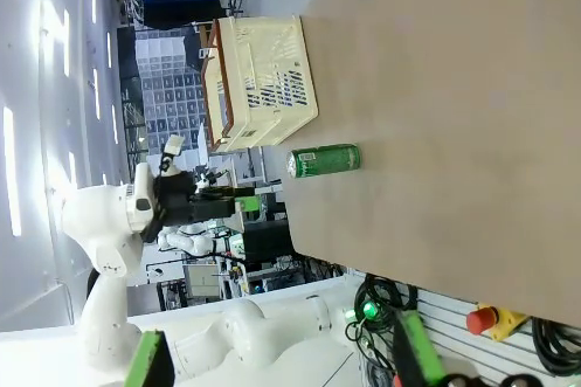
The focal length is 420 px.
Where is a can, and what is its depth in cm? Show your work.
Position in the image: (323, 160)
Edges: (288, 165), (360, 155)
Size in the image = √((360 - 288)² + (165 - 155)²) = 73 px
True size ≈ 14.0 cm
Depth = focal length × true size / size in the image = 420 × 14.0 / 73 = 80.5 cm
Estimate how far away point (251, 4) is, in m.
4.951
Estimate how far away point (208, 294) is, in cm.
405.1
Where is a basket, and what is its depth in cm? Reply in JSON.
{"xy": [260, 78], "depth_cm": 93.8}
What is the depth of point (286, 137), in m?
1.215
